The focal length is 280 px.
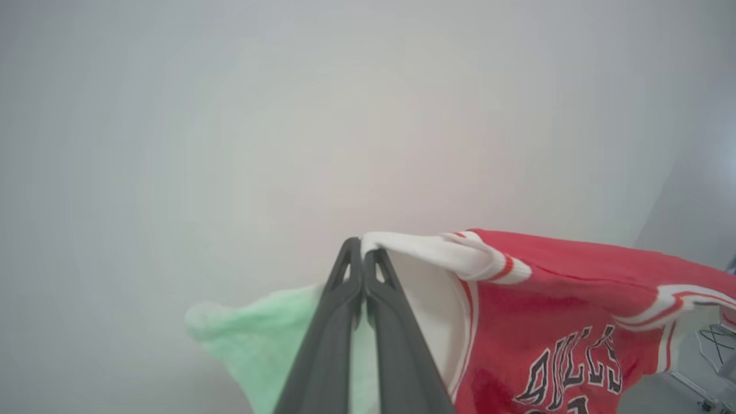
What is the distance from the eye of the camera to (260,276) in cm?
22.8

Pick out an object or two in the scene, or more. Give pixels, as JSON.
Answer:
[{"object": "garment", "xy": [564, 298]}]

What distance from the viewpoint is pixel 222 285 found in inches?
8.88

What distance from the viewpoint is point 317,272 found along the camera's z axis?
0.237m
